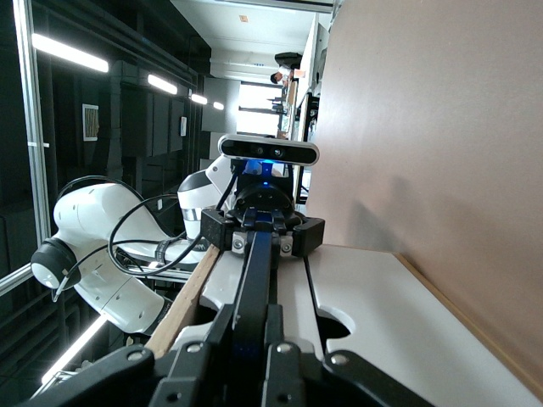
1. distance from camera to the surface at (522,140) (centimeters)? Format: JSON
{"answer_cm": 20.4}
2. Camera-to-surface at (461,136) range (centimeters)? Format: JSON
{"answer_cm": 27.1}
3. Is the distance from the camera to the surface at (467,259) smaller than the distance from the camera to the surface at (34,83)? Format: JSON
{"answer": true}
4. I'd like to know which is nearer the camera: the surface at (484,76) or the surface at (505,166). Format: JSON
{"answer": "surface at (505,166)"}
